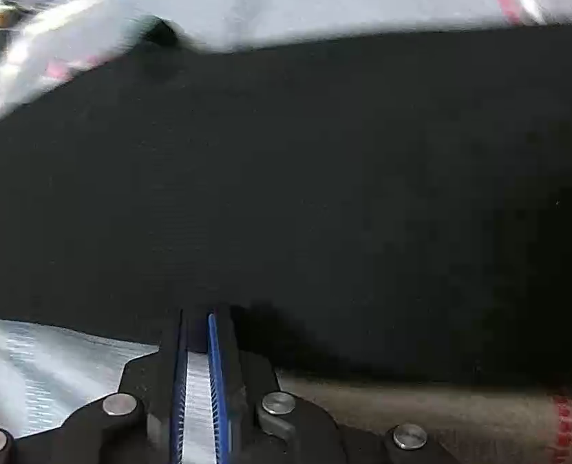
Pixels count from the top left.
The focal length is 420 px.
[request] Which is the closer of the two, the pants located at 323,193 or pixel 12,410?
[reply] the pants located at 323,193
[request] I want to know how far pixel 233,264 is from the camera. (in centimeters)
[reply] 14.1 centimeters
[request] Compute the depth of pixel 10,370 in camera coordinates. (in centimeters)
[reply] 19.3 centimeters
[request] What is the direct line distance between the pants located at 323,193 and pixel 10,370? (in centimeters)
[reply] 19.6 centimeters
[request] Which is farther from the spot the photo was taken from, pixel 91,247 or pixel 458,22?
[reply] pixel 91,247
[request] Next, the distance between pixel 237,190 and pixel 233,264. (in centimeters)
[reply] 2.8 centimeters
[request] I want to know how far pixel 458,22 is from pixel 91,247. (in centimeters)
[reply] 18.5 centimeters
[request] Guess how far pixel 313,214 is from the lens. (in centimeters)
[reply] 13.7 centimeters
